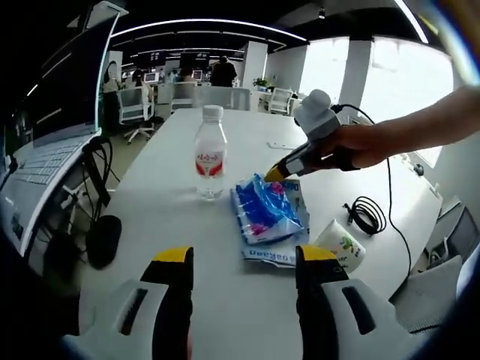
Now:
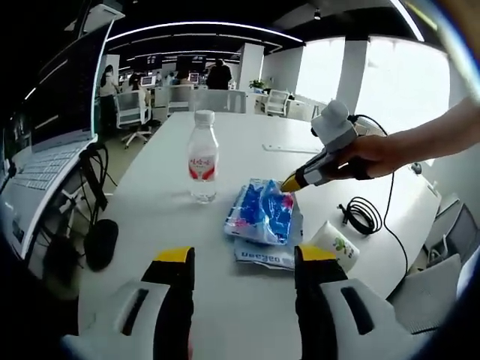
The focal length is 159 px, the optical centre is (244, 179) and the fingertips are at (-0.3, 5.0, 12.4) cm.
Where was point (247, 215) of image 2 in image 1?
[254, 213]
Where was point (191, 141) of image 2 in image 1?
[198, 136]
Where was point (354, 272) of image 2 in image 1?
[358, 272]
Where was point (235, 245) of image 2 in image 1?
[242, 243]
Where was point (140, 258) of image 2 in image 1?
[144, 256]
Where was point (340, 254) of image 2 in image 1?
[347, 253]
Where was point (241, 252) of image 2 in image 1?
[249, 250]
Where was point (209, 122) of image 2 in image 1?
[218, 117]
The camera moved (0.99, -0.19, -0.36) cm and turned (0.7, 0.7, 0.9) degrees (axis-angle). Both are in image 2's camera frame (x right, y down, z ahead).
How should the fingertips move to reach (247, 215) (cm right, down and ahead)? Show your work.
Same point in image 1: (254, 213)
Lens distortion: small
Corrected for the turn = (254, 213) rotated by (-0.7, -0.7, -0.9) degrees = (253, 215)
Shift in x = 253 - 247 = 6 px, too small to triangulate
Depth by eye ≈ 26.5 cm
Right of the camera ≈ 0.5 cm
Down from the camera ≈ 6.2 cm
Offset = (right, down, depth) - fingertips = (0.5, 6.2, 26.5) - (-0.3, 5.0, 12.4) = (0.8, 1.2, 14.1) cm
Between the fingers? no
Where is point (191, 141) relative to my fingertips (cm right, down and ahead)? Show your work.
Same point in image 1: (198, 136)
Lens distortion: small
Corrected for the turn = (198, 136) rotated by (-0.7, -0.7, -0.9) degrees = (195, 139)
Shift in x = 195 - 191 = 4 px, too small to triangulate
Depth by eye ≈ 23.7 cm
Right of the camera ≈ -8.4 cm
Down from the camera ≈ -6.0 cm
Offset = (right, down, depth) - fingertips = (-8.4, -6.0, 23.7) - (-0.3, 5.0, 12.4) = (-8.1, -11.0, 11.3) cm
Between the fingers? no
